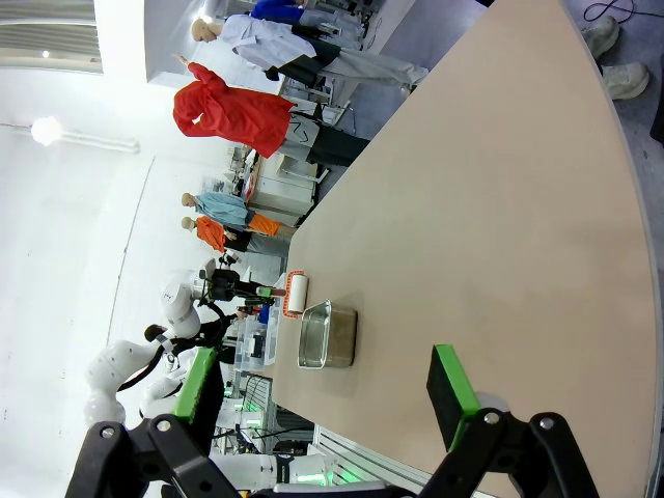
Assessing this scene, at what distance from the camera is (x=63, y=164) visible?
4568 mm

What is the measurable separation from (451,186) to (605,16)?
139.5 cm

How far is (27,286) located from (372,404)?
571.0cm

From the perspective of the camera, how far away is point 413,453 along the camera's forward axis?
0.416 m

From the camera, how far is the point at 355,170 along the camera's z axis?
852 mm

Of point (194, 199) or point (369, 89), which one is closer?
point (369, 89)

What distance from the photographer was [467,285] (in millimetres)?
404

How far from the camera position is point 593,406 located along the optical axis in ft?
0.716

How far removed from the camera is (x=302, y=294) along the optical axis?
40.27 inches

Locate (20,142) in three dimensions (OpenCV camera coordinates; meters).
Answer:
(-4.985, -1.775, 4.293)

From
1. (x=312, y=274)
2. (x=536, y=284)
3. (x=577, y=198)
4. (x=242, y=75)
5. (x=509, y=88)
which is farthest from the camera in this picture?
(x=242, y=75)

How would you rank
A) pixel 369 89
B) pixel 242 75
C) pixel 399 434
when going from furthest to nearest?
pixel 242 75 → pixel 369 89 → pixel 399 434

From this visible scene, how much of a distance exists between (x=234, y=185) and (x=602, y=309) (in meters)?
5.033

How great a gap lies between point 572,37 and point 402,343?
17.27 inches

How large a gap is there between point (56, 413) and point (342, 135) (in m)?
5.265

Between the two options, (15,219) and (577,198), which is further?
(15,219)

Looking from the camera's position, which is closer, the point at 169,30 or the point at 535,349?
the point at 535,349

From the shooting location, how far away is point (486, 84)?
0.426 meters

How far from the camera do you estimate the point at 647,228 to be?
0.206 m

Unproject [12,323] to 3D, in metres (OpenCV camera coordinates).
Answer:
(-4.600, 0.990, 3.920)

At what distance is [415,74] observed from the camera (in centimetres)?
246.2

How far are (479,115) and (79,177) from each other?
587.0 centimetres

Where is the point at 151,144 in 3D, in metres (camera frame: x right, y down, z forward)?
(-2.703, -1.631, 5.003)
